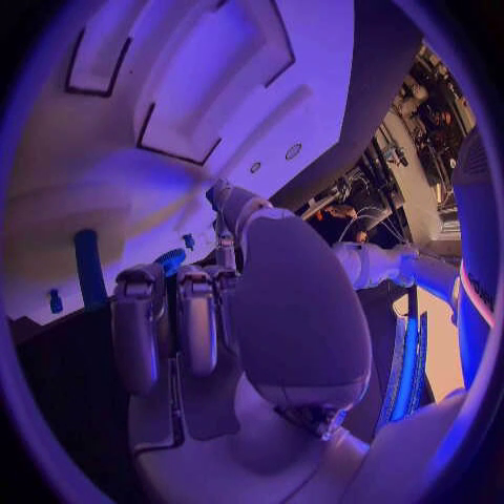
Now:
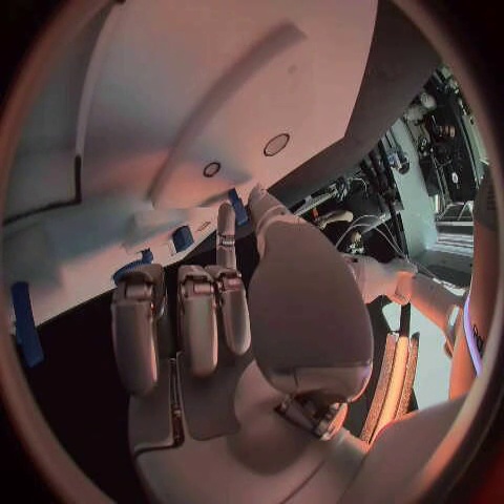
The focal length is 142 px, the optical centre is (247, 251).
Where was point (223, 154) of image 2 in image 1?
[262, 158]
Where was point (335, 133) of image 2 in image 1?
[332, 140]
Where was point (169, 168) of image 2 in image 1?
[232, 163]
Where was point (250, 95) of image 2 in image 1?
[283, 123]
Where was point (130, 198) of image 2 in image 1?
[198, 183]
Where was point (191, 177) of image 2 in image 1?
[242, 172]
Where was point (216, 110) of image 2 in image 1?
[267, 131]
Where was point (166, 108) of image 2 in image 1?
[241, 126]
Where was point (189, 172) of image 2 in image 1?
[243, 168]
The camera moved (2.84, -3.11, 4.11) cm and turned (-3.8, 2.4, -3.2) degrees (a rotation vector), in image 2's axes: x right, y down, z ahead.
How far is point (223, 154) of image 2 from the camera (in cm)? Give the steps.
In image 1: (262, 158)
Lens distortion: too large to triangulate
Estimated depth ≈ 7.6 cm
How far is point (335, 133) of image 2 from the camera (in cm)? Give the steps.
In image 1: (332, 140)
Lens distortion: too large to triangulate
Estimated depth ≈ 12.2 cm
